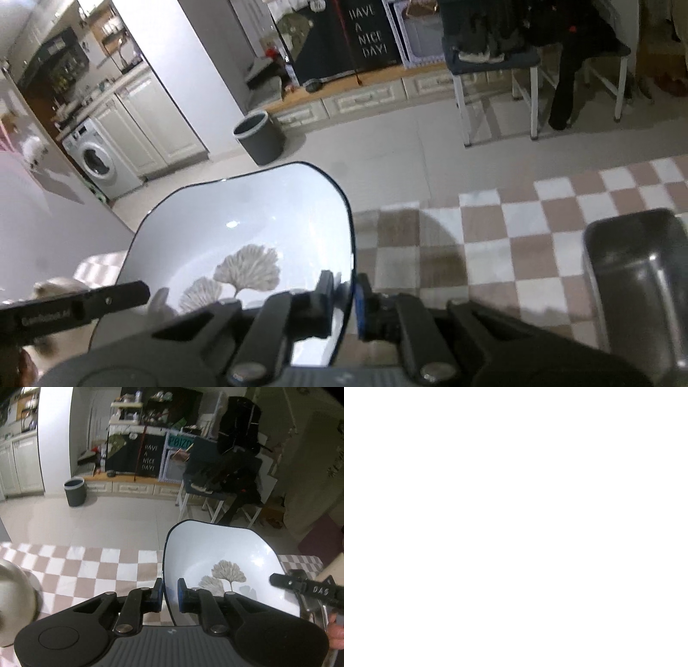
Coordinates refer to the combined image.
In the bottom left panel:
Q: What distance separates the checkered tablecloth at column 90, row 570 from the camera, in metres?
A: The checkered tablecloth at column 90, row 570 sits about 0.285 m away.
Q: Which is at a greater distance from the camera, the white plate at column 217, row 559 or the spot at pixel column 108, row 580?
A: The spot at pixel column 108, row 580.
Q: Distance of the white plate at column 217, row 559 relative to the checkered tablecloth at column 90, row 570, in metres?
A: It's about 0.236 m.
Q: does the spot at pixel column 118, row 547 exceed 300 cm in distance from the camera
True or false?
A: False
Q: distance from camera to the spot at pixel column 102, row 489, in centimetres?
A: The depth is 168.6 cm.
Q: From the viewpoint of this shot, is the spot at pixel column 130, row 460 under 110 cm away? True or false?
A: False
